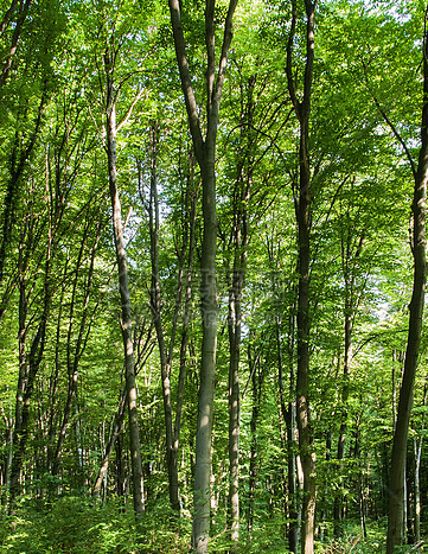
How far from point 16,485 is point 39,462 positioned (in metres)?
9.44

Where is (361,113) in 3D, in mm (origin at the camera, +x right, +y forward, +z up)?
(3183, 9574, 3537)

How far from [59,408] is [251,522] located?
842cm

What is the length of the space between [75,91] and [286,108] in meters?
5.19

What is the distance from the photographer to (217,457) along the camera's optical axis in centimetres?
1617

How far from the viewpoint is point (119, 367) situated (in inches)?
622

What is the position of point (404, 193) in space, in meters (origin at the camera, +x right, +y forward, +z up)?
(4.75, 10.94, 2.05)

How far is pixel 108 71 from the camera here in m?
8.58

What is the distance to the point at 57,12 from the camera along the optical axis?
623 cm

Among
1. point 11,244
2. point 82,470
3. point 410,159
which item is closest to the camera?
point 410,159

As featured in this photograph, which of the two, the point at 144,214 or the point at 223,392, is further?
the point at 223,392

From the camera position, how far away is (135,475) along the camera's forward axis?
7.65 metres

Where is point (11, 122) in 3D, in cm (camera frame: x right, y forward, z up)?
(-287, 599, 217)

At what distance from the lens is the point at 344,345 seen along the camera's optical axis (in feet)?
44.4

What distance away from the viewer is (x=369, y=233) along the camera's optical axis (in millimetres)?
12769

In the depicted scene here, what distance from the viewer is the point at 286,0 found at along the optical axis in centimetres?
804

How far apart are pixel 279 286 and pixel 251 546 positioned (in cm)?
602

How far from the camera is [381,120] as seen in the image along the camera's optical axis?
980 cm

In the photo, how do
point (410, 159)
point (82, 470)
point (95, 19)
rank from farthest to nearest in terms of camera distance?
point (82, 470)
point (410, 159)
point (95, 19)

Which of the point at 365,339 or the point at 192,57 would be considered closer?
the point at 192,57

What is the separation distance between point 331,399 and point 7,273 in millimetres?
9835

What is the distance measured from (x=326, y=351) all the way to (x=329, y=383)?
486 centimetres

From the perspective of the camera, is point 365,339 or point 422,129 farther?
point 365,339
